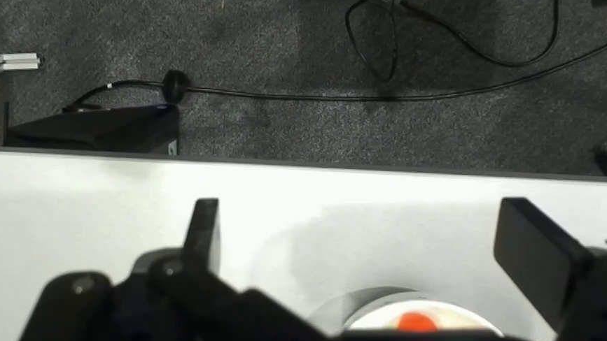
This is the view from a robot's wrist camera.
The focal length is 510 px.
### Which lies at a shorter distance from the camera: pixel (543, 184) or pixel (603, 138)?
A) pixel (603, 138) B) pixel (543, 184)
B

### Give me the range from the camera to pixel (225, 8).
A) 2.49 meters B) 1.22 meters C) 5.06 meters D) 0.60 meters
B

### Between pixel (431, 3) and pixel (431, 144), what's the distance?
A) 0.19 meters B) 0.57 meters C) 0.33 meters
C

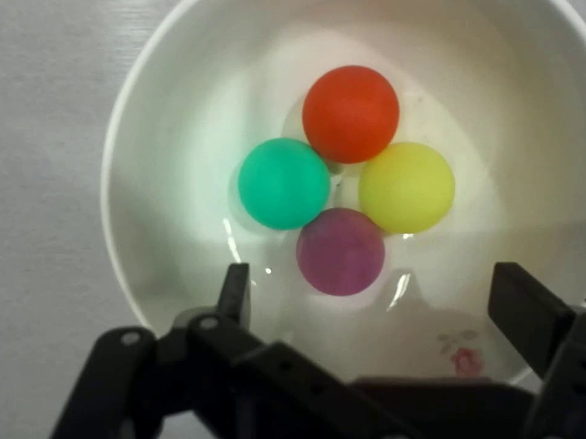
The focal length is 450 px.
### Which lies at a shorter distance from the camera: pixel (584, 132) or pixel (59, 138)?
A) pixel (584, 132) B) pixel (59, 138)
A

### Give me the range from the camera to pixel (492, 152).
A) 0.85 meters B) 0.19 meters C) 0.09 meters D) 0.40 meters
B

### Between pixel (364, 339) and pixel (584, 132), what's the distance?
A) 0.12 meters B) 0.22 meters C) 0.40 meters
A

